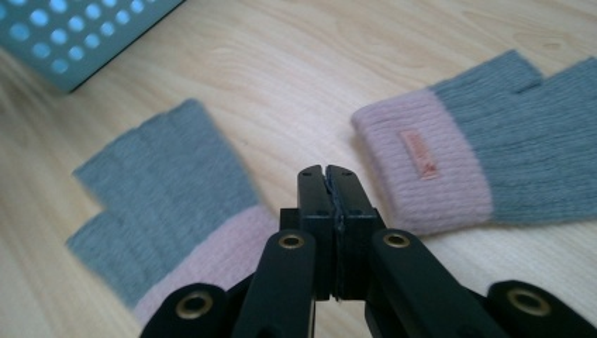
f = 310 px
Camera-wise, the spot at [37, 97] or the spot at [31, 286], which is closer?
The spot at [31, 286]
Could you tell me how far apart the spot at [37, 97] and the spot at [417, 168] really are?
Approximately 29.2 cm
Depth-wise, the spot at [189, 148] or the spot at [417, 168]: which comes first?
The spot at [417, 168]
Say the depth of the spot at [113, 42].
Approximately 24.3 cm
Compute the depth of the spot at [506, 72] in camera coordinates.
Approximately 18.9 cm
Give me the depth of the spot at [437, 272].
Approximately 6.0 cm
If you measured straight from the spot at [437, 272] to the spot at [189, 148] with a ruler, what would you get?
Approximately 17.0 cm
Checking: how far is the spot at [113, 42] from the spot at [31, 286]?
Approximately 18.2 cm
